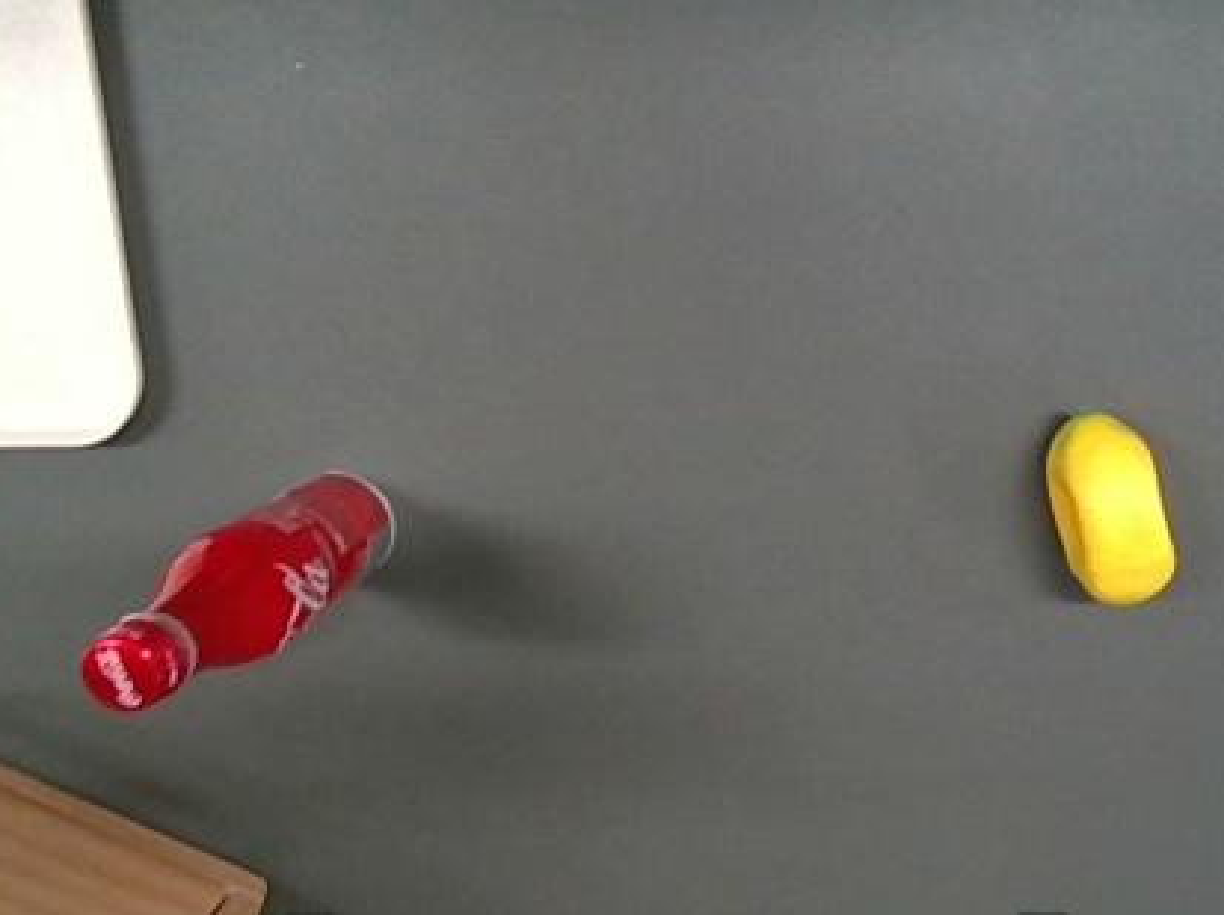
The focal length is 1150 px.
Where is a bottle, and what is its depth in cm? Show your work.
Position in the image: (253, 581)
Edge pixels: (206, 534), (268, 651)
Span in pixels = sqrt((268 - 206)**2 + (651 - 534)**2) = 132 px
True span ~ 5.1 cm
Depth = focal length * true span / span in pixels = 1150 * 5.1 / 132 = 44.4 cm
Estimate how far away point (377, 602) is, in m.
0.541
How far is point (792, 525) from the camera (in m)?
0.524
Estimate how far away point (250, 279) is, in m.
0.501
